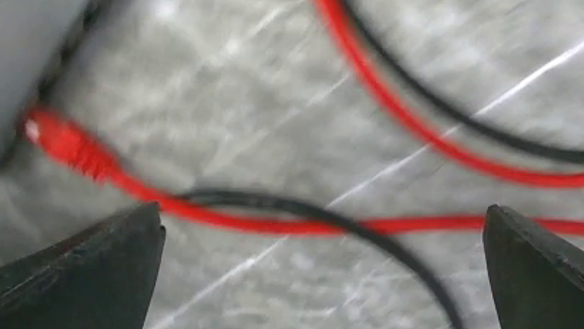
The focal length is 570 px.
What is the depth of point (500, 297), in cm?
13.8
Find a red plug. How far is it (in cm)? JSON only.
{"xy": [60, 137], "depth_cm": 19.9}
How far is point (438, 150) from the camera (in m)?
0.228
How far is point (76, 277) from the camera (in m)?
0.104
